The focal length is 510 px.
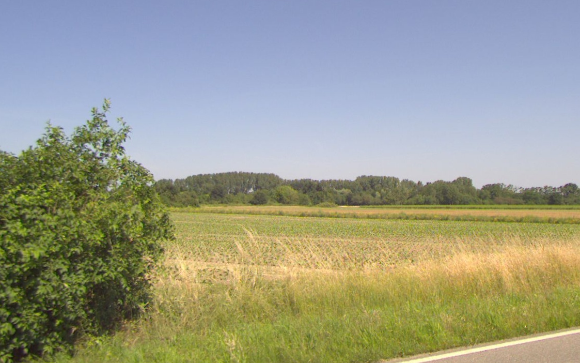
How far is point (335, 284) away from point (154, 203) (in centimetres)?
291

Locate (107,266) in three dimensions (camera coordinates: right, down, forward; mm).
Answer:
(-1899, 851, 5366)

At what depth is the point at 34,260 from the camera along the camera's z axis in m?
5.13

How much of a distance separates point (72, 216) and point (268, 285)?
112 inches

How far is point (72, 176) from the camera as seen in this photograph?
637 centimetres

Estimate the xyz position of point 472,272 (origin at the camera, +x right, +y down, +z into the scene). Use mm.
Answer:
(3122, 1482, 8500)

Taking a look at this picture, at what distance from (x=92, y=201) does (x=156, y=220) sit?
84 centimetres

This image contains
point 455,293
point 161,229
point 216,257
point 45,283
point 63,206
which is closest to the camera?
point 45,283

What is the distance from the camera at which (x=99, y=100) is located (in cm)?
675

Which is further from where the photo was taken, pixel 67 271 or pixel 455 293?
pixel 455 293

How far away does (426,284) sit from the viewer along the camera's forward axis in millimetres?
8188

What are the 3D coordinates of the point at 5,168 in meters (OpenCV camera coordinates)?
(-2.97, -0.13, 5.45)

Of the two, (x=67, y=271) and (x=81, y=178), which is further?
(x=81, y=178)

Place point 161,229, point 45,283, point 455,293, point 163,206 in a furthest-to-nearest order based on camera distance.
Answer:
point 455,293, point 161,229, point 163,206, point 45,283

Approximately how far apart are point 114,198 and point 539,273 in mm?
7727

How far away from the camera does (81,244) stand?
5.48 m

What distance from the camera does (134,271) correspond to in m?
5.94

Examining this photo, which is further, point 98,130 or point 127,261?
point 98,130

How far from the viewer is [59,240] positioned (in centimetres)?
537

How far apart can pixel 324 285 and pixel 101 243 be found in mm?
3173

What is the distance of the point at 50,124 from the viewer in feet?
19.8

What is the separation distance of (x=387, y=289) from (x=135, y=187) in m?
4.09

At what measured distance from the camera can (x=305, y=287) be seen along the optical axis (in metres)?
7.19
